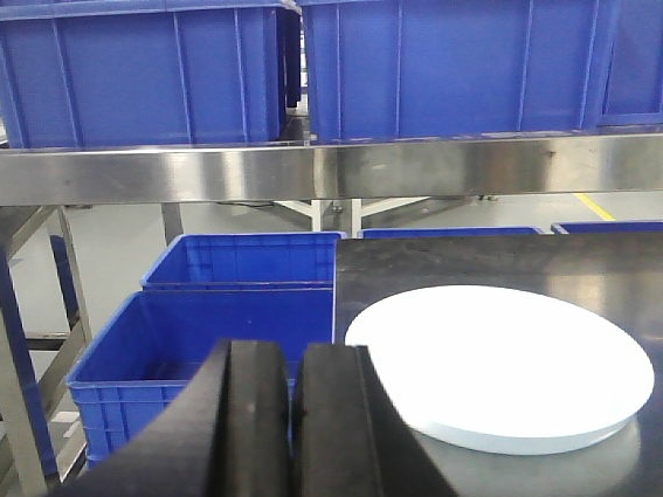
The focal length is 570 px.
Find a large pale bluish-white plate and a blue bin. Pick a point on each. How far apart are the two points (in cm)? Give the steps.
Large pale bluish-white plate: pixel (490, 368), depth ≈ 38.5 cm
Blue bin: pixel (401, 69), depth ≈ 63.4 cm
Offset in the image plane ≈ 28.1 cm
Depth offset = 63.4 - 38.5 = 24.9 cm
Total distance = √(offset in the image plane² + depth offset²) = √(28.1² + 24.9²) = 37.5 cm
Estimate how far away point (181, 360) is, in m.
1.210
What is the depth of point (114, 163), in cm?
63.7
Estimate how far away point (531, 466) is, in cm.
30.3
